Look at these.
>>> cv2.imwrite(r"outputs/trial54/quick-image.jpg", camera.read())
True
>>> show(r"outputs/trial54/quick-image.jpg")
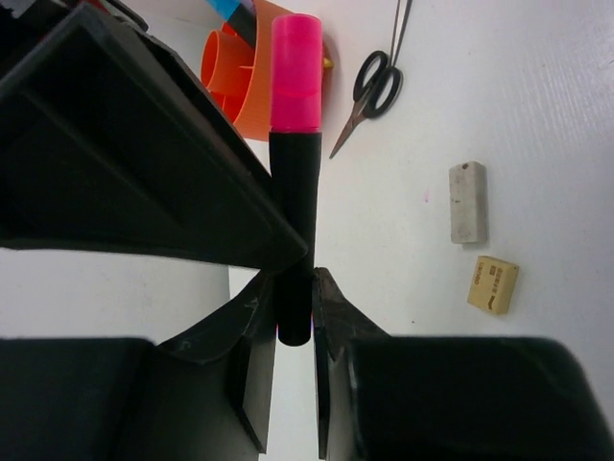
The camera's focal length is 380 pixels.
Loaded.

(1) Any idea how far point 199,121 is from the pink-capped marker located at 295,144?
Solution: 0.027 metres
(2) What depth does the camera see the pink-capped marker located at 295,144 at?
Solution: 0.108 metres
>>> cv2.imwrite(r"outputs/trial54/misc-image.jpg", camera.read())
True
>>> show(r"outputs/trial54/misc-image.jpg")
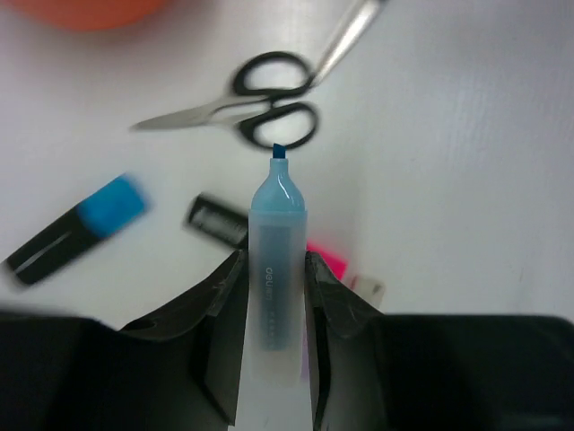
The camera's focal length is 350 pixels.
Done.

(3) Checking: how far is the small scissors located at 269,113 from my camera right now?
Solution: 0.215 metres
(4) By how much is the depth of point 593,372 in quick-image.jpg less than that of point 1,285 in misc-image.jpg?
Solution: 0.045 metres
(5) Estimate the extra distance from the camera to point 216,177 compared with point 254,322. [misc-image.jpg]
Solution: 0.074 metres
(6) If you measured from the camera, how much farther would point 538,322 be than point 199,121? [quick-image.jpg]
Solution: 0.115 metres
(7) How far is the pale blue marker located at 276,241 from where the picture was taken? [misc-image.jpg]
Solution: 0.135 metres
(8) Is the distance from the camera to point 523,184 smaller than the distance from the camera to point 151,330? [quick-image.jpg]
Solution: yes
